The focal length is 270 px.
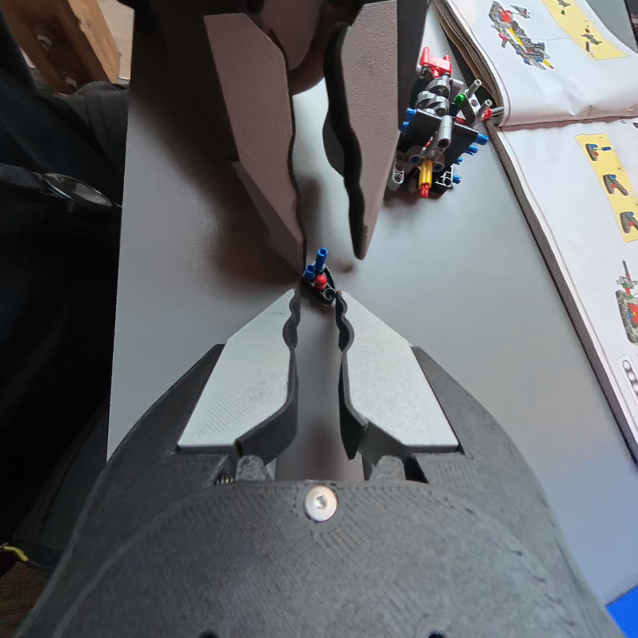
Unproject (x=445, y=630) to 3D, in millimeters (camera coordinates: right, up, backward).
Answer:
(17, -43, -37)

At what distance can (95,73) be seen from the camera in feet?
2.633

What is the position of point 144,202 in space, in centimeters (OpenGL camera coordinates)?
(-9.6, 6.4, -14.7)

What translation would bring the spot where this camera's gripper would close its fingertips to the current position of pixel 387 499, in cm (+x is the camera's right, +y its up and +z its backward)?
(1.3, -4.8, 10.2)

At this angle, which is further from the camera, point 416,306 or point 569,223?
point 569,223

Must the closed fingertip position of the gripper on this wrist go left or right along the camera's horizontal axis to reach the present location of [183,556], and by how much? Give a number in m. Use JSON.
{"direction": "left", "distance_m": 0.021}

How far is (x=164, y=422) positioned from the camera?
6.8cm

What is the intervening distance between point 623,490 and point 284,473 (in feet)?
0.721

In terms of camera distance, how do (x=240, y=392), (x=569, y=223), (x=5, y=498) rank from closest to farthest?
(x=240, y=392) < (x=5, y=498) < (x=569, y=223)

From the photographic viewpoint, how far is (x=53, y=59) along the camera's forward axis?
0.753 metres

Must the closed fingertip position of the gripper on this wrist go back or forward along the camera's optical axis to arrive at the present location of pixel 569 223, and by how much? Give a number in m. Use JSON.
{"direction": "forward", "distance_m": 0.053}

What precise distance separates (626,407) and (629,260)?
0.117 meters

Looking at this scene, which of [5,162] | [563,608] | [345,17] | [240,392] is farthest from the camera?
[5,162]

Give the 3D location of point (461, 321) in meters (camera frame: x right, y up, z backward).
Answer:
(0.092, -0.002, -0.174)

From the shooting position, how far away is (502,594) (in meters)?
0.040

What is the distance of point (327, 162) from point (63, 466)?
0.928 ft

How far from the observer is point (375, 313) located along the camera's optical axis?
0.533ft

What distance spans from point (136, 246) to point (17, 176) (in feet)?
0.190

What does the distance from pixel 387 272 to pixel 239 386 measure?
124 millimetres

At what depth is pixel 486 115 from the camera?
196mm

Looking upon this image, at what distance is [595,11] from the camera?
0.938 feet

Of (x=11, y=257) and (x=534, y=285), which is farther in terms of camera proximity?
(x=534, y=285)

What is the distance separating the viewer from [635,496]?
17.3 centimetres

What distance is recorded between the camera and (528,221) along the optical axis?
205 mm

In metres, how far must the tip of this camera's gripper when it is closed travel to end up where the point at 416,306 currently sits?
0.064

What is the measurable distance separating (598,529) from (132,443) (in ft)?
0.840

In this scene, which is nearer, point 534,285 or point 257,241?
point 257,241
